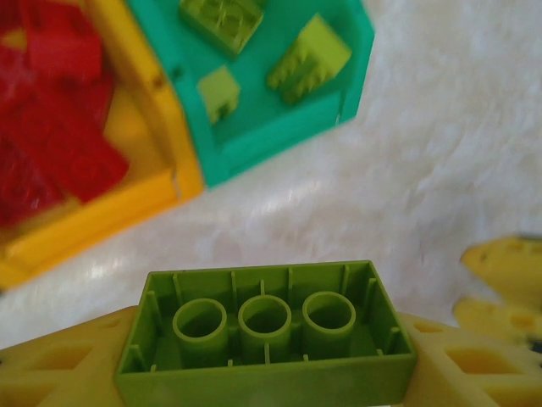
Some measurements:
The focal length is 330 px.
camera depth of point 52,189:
18.8 cm
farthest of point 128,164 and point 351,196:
point 351,196
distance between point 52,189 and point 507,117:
39.4 cm
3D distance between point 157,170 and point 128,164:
2.6 cm
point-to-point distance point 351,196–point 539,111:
23.7 cm
